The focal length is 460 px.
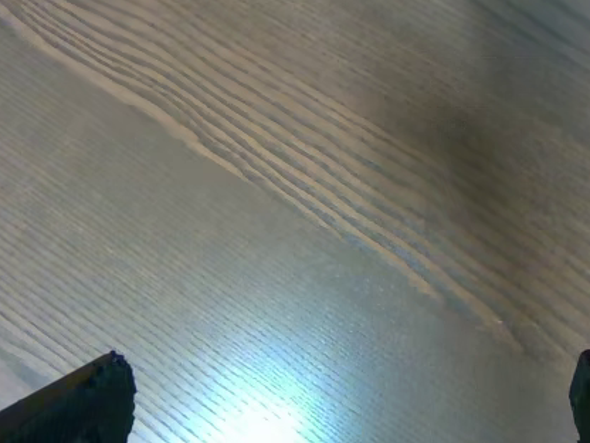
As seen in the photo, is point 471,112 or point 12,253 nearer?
point 471,112

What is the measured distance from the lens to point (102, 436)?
3.63 inches

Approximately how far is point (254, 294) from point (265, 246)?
0.109ft

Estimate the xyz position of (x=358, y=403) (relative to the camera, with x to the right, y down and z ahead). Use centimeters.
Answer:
(4.1, 11.8, 29.8)

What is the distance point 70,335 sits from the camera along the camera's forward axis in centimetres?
33.0

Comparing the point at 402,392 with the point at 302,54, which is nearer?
the point at 402,392

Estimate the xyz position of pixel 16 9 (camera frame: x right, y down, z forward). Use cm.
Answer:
(-20.8, -15.9, 36.3)

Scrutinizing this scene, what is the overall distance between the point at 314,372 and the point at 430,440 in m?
0.086

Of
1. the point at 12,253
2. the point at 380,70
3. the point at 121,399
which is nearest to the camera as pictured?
the point at 121,399

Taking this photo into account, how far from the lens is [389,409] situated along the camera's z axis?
295mm

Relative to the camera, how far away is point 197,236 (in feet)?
1.065

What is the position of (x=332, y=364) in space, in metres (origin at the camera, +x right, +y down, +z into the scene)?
(0.025, 0.093, 0.303)

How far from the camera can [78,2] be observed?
0.357 meters

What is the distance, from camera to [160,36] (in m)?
0.345

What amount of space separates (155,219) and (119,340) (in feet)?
0.277

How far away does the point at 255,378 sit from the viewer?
0.309m

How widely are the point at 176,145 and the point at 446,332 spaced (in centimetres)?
22.5

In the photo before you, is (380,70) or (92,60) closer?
(380,70)

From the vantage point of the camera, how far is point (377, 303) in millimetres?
303

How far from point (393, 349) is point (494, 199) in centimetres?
12.1

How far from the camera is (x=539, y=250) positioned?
0.291 meters

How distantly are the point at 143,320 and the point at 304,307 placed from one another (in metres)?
0.109

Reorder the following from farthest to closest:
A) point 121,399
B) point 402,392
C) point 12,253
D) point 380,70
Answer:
1. point 12,253
2. point 380,70
3. point 402,392
4. point 121,399
